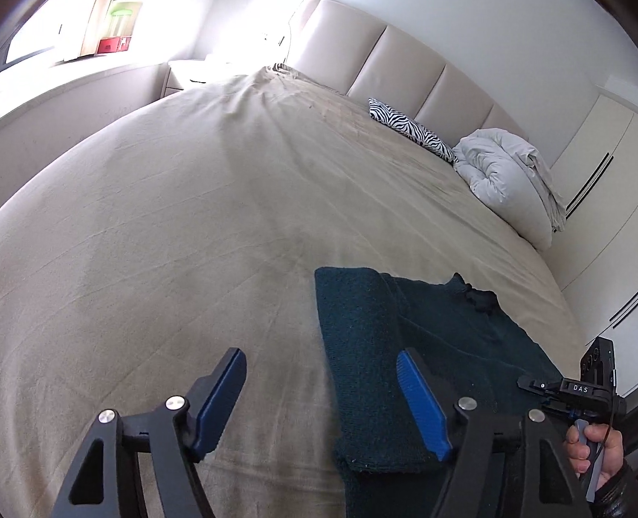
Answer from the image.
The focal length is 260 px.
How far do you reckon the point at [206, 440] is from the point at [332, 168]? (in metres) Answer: Best guess: 0.412 metres.
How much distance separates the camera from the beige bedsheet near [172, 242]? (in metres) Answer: Approximately 0.178 metres.
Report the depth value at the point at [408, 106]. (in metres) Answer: Looks like 1.361 metres.
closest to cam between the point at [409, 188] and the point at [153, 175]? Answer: the point at [153, 175]
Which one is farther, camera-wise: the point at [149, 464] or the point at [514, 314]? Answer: The point at [514, 314].
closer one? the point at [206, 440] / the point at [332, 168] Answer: The point at [206, 440] is closer.
